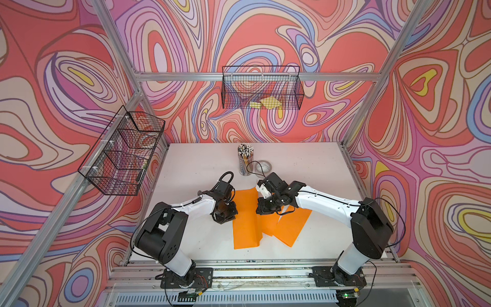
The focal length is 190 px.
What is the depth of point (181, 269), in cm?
61.1
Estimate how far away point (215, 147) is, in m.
1.255
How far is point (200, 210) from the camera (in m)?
0.586
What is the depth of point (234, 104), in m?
1.058
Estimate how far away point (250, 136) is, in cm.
123.5
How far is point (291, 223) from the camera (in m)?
0.897
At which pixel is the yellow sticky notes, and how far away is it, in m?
(271, 102), 0.934 m
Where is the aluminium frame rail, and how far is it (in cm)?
(251, 282), 74.2 cm
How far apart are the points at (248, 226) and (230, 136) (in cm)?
59.8
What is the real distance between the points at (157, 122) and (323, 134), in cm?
98.8
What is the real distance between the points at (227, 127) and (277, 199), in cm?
63.6
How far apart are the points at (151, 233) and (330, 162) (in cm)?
101.5
